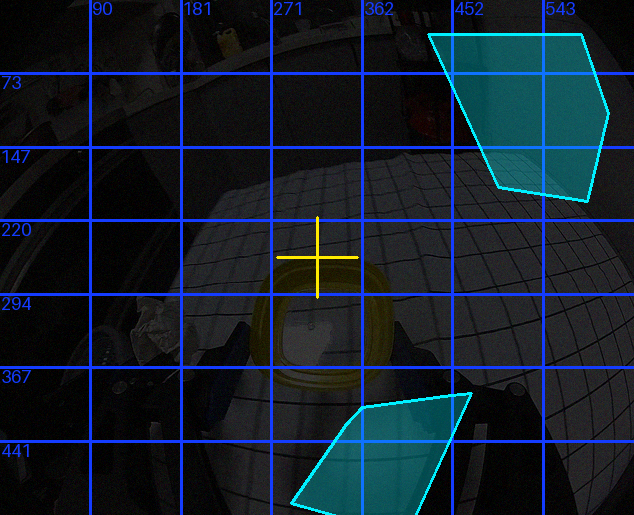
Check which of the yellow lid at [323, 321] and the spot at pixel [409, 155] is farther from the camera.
The spot at pixel [409, 155].
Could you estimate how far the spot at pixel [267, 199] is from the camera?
417 mm.
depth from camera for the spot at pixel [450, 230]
264 mm.
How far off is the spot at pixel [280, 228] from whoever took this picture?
349 mm.
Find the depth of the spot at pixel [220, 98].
836 mm.
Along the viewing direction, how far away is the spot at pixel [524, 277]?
192 mm.
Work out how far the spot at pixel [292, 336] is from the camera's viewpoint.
226 mm.
